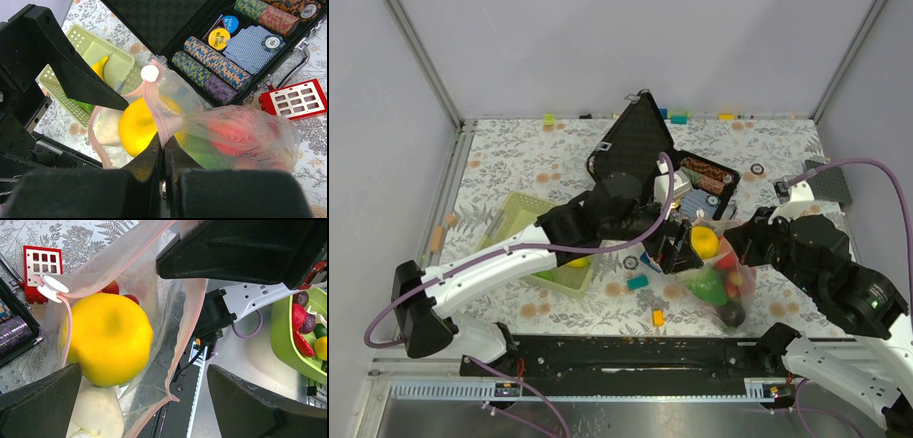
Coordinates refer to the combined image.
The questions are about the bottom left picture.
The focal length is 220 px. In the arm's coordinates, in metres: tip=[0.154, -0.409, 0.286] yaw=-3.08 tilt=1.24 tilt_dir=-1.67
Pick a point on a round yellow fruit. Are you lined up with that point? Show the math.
Round yellow fruit: at (108, 337)
Where the gripper would land, going straight down: (140, 370)
Error right in the image ≈ -0.025 m
Error up in the image ≈ 0.021 m
Image right, in the arm's axes = (cos(yaw), sin(yaw)) = (cos(-3.08), sin(-3.08)) = (-0.998, -0.062)
Image up, in the arm's axes = (-sin(yaw), cos(yaw)) = (0.062, -0.998)
Move = error right × image right + error up × image up = -0.025 × (-0.998, -0.062) + 0.021 × (0.062, -0.998) = (0.026, -0.019) m
Target = tip + move = (0.154, -0.409) + (0.026, -0.019) = (0.180, -0.428) m
Length of the move = √(0.026² + (-0.019)²) = 0.032 m
Lined up (within 0.02 m)? 0.032 ≥ 0.02, so no
